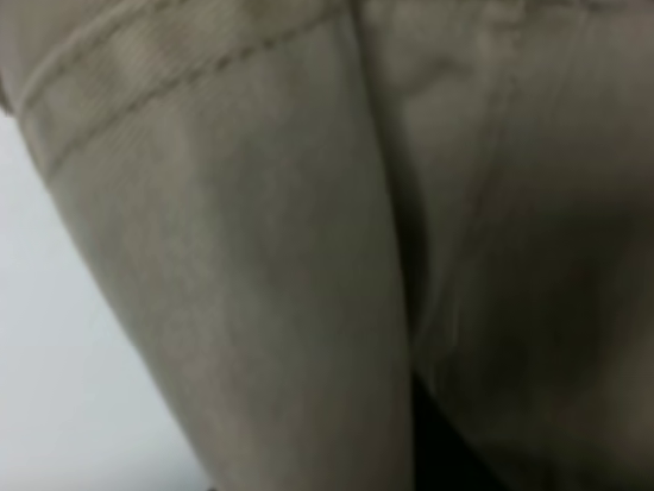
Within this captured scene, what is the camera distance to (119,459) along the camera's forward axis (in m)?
0.123

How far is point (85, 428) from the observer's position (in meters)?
0.121

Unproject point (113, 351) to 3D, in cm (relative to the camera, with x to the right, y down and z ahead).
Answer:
(-3.6, 1.8, 12.1)

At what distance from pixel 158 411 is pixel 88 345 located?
16mm

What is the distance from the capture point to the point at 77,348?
11.9 cm

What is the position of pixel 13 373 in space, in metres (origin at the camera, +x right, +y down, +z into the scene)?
(-0.051, 0.021, 0.117)

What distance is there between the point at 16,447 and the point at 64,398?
11mm

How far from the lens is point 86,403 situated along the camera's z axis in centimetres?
12.0

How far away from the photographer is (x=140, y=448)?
12.3cm

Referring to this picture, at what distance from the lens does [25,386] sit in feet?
0.387

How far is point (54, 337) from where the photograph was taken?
0.118 metres

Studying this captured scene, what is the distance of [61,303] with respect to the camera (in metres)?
0.118

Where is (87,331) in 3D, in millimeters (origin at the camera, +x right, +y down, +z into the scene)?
(-40, 14, 119)

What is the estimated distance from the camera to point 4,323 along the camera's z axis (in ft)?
0.381
